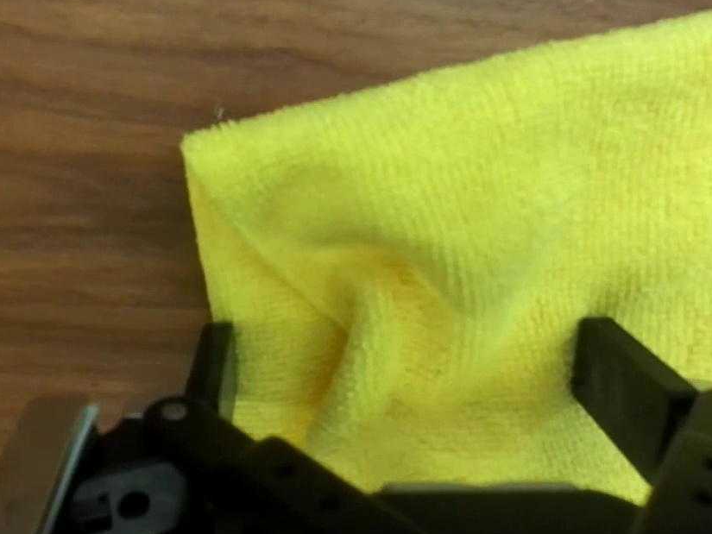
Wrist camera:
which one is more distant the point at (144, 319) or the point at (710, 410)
point at (144, 319)
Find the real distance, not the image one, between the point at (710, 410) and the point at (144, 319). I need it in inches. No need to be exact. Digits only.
5
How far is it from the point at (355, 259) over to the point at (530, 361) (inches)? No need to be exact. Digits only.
2
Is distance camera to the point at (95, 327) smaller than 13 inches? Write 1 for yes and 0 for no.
1
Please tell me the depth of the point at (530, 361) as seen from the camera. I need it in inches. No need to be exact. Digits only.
6
